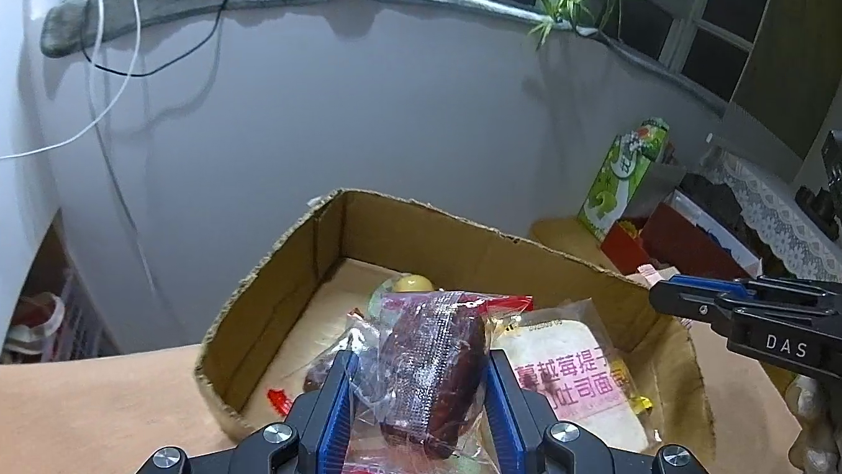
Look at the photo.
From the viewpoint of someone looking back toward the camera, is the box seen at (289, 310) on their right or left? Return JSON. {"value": "right"}
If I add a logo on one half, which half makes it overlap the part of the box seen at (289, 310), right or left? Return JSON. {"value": "left"}
